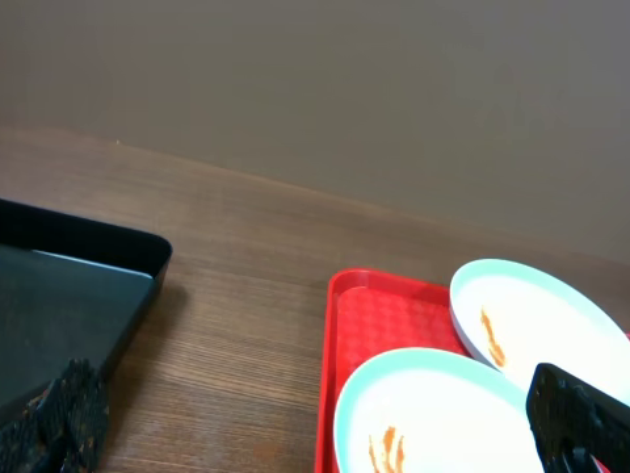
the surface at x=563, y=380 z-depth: 82 mm.
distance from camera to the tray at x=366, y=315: 394 mm.
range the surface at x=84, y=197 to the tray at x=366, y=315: 326 mm.
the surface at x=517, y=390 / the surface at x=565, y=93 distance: 402 mm.
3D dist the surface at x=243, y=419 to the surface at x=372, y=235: 316 mm.
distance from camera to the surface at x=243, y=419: 275 mm.
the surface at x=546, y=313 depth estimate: 448 mm.
